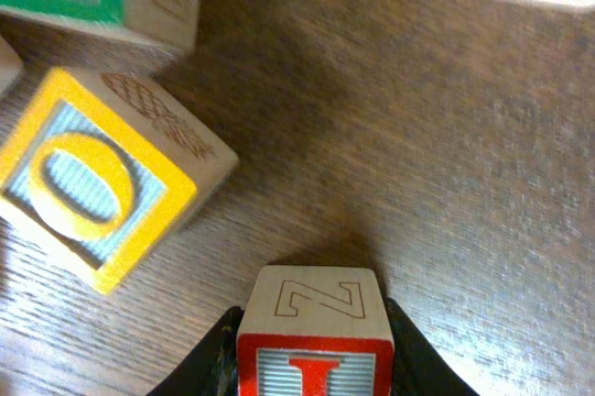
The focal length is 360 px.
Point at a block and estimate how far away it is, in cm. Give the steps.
Pixel: (111, 163)
Edges: (27, 107), (175, 228)
Size in the image = sqrt((175 - 27)^2 + (228 - 107)^2) = 191 px
Actual size ≈ 3.1 cm
Depth = focal length * actual size / size in the image = 360 * 3.1 / 191 = 5.8 cm
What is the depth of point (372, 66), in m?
0.082
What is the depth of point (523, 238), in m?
0.090
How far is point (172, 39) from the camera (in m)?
0.073
